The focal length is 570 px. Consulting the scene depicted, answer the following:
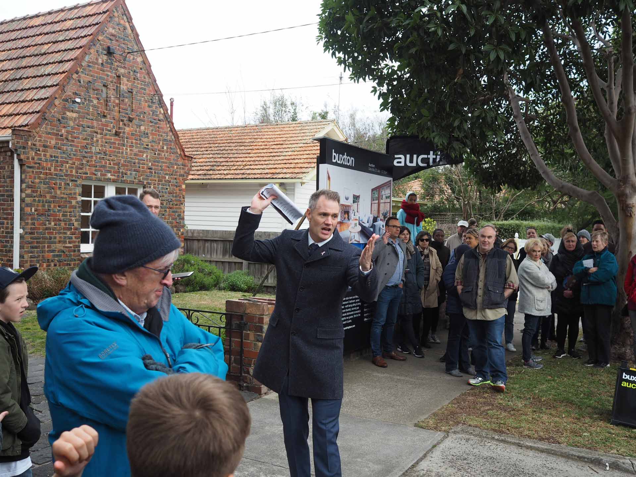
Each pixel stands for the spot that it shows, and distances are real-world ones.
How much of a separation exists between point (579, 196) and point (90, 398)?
30.5ft

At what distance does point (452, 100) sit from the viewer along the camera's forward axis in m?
7.95

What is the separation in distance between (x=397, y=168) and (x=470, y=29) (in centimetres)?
300

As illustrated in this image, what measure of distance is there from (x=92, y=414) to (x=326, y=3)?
27.5ft

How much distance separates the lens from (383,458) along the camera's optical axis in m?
4.86

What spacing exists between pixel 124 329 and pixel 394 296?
691cm

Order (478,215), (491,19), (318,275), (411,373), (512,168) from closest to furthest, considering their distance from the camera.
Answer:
(318,275)
(491,19)
(411,373)
(512,168)
(478,215)

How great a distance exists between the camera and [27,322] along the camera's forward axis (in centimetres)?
1024

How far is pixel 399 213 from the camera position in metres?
10.4

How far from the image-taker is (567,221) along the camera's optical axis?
20188mm

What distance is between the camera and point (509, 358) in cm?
920

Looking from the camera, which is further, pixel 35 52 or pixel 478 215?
pixel 478 215

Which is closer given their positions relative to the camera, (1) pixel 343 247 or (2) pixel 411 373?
(1) pixel 343 247

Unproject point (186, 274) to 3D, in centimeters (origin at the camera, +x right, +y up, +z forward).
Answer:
(-95, -26, 414)

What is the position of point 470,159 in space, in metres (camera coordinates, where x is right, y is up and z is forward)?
(3.14, 1.62, 11.80)

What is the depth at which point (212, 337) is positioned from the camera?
2256 mm

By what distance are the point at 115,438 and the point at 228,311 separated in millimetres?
4849

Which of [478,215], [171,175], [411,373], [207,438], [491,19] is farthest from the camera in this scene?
[478,215]

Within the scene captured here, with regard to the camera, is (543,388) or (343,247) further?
(543,388)

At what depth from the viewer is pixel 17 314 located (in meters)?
3.16

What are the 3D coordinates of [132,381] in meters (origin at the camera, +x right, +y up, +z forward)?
(-0.55, -0.43, 1.71)

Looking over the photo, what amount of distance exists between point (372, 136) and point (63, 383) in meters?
42.5

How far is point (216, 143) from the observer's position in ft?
73.2
